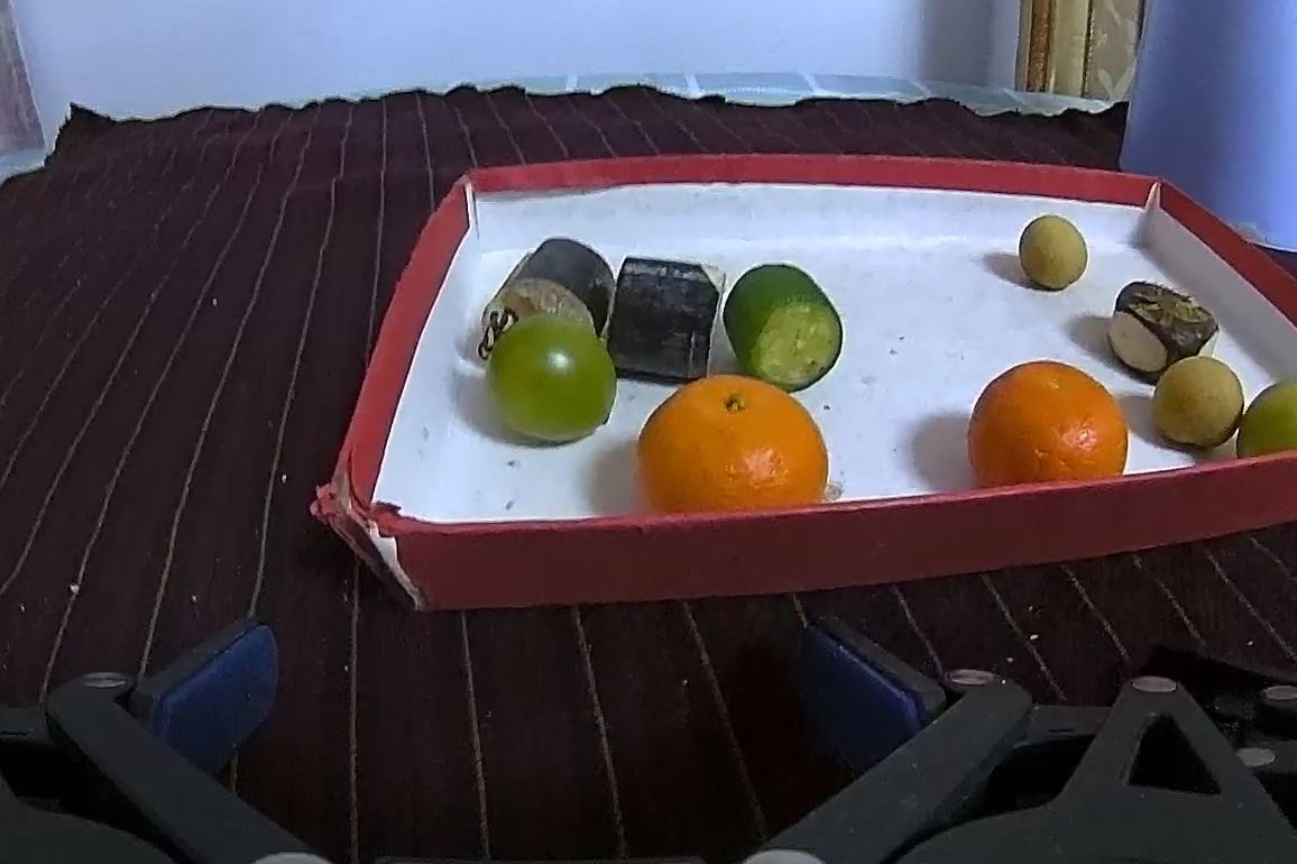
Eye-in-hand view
Find the real distance, not the image one, between the green lime seen at <550, 375> and the red tray seen at <899, 522>.
=> 95 mm.
In this picture, how far from the camera is the green lime seen at <550, 375>?
=> 215 mm.
I'm about to grab the green lime seen at <550, 375>. How wide is it?
=> 34 mm.
